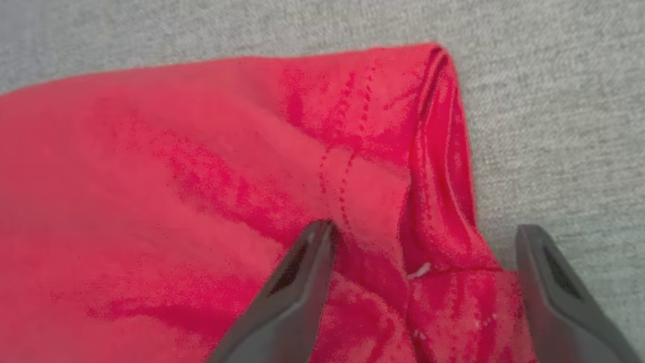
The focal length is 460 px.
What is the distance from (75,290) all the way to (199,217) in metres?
0.051

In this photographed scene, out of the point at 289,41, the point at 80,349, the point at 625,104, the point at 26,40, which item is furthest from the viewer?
the point at 26,40

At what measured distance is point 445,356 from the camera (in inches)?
3.83

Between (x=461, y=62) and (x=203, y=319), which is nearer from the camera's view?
(x=461, y=62)

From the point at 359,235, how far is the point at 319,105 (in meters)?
0.032

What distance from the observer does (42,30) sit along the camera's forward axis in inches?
6.45

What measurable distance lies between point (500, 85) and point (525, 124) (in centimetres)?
1.1

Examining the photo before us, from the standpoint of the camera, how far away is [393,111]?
10.2 centimetres

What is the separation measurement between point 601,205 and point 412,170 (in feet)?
0.140

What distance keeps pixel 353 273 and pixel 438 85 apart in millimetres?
49

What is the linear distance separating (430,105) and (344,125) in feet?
0.067

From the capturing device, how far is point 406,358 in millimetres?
101

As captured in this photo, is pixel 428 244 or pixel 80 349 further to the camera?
pixel 80 349

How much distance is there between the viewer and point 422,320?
0.332 ft

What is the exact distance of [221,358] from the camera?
0.236 feet

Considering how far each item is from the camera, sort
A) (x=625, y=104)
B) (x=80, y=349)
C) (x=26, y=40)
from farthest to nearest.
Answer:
(x=26, y=40) > (x=80, y=349) > (x=625, y=104)

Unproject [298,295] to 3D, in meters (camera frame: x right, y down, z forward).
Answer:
(-0.004, 0.021, 0.083)

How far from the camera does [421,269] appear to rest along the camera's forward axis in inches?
4.03

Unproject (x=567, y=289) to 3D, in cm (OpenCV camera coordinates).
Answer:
(4.5, 2.0, 7.8)

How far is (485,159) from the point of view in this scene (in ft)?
0.333

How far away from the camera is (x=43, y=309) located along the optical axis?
0.148 metres

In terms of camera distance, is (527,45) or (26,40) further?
(26,40)

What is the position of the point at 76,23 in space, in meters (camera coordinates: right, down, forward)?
(-0.076, -0.049, 0.157)
